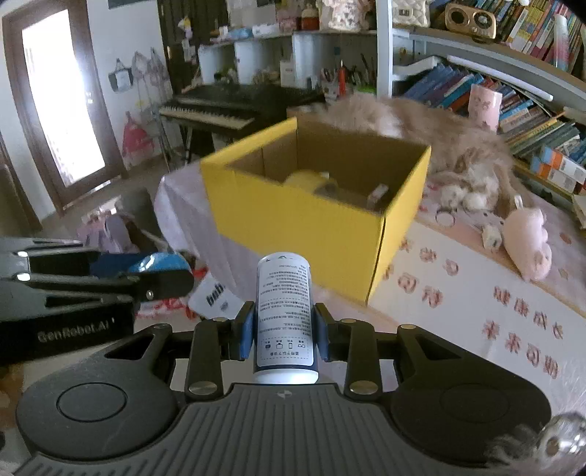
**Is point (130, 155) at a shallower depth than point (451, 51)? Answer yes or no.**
no

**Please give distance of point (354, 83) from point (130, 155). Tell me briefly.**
The distance is about 2.37 m.

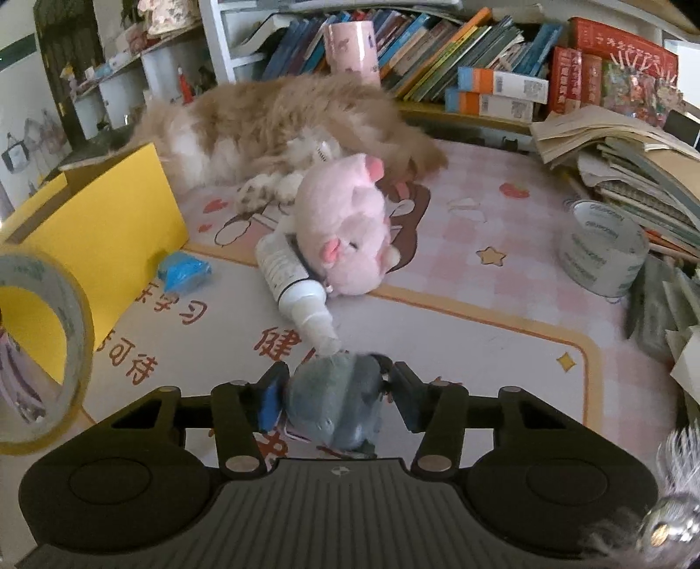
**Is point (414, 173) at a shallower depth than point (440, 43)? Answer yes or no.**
yes

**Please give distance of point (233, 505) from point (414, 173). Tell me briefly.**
The distance is about 0.38 m.

